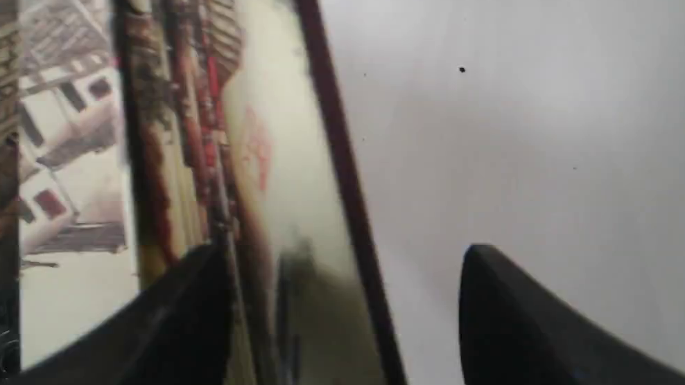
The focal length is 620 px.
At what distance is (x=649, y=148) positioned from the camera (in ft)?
0.614

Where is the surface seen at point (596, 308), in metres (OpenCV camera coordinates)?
(0.082, 0.037, 0.204)

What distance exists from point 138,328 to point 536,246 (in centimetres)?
17.3

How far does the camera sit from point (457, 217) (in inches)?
10.56

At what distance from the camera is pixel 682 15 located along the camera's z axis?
0.178 metres

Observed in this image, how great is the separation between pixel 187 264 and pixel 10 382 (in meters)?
0.038

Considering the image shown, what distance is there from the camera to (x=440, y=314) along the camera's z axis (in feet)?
0.908

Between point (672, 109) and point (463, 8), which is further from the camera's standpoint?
point (463, 8)

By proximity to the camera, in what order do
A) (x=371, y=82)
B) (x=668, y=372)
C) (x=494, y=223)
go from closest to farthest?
1. (x=668, y=372)
2. (x=494, y=223)
3. (x=371, y=82)

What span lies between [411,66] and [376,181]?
6.4 centimetres

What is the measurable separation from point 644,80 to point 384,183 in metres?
0.153

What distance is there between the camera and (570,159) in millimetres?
214

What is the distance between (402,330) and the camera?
0.993 ft

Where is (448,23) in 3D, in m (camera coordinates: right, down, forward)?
(0.048, -0.076, 0.276)

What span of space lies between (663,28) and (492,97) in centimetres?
7.5

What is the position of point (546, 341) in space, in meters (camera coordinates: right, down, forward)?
(0.026, 0.019, 0.082)

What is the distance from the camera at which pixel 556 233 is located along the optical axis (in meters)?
0.219

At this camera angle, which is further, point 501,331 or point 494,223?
point 494,223

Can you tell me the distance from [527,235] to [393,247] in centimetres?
9.2

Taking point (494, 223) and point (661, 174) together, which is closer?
point (661, 174)

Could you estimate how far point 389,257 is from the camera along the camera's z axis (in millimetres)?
315

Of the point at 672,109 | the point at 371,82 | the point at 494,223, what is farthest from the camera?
the point at 371,82

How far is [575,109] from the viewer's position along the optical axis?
0.212 metres
